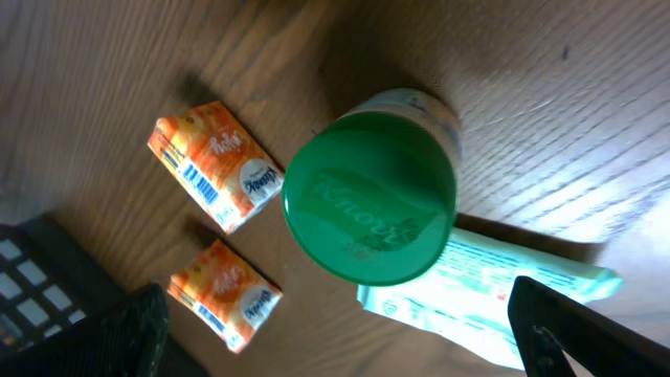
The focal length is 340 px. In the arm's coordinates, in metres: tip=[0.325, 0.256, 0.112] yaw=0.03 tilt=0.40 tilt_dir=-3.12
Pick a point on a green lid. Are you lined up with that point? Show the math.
Green lid: at (371, 181)
Where the gripper would land: (372, 241)
Gap right in the image ≈ -0.002 m
Gap up in the image ≈ 0.024 m
Image right, in the arm's axes = (cos(yaw), sin(yaw)) = (cos(0.03), sin(0.03)) = (1.000, 0.030)
Image up, in the arm's axes = (-sin(yaw), cos(yaw)) = (-0.030, 1.000)
Move = gap right * image right + gap up * image up = -0.002 * (1.000, 0.030) + 0.024 * (-0.030, 1.000) = (-0.003, 0.024) m
Target = tip + move = (0.325, 0.256) + (-0.003, 0.024) = (0.322, 0.280) m
Distance to move = sqrt((-0.003)^2 + 0.024^2) = 0.024 m
Lined up (within 0.02 m)? 0.024 >= 0.02, so no
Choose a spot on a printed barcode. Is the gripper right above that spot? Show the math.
Printed barcode: at (192, 174)
Where the gripper would land: (372, 241)
Gap right in the image ≈ -0.120 m
Gap up in the image ≈ -0.003 m
Image right, in the arm's axes = (cos(yaw), sin(yaw)) = (cos(0.03), sin(0.03)) = (1.000, 0.030)
Image up, in the arm's axes = (-sin(yaw), cos(yaw)) = (-0.030, 1.000)
Move = gap right * image right + gap up * image up = -0.120 * (1.000, 0.030) + (-0.003) * (-0.030, 1.000) = (-0.120, -0.007) m
Target = tip + move = (0.325, 0.256) + (-0.120, -0.007) = (0.205, 0.249) m
Distance to move = sqrt((-0.120)^2 + (-0.007)^2) = 0.120 m
Lined up (within 0.02 m)? 0.120 >= 0.02, so no
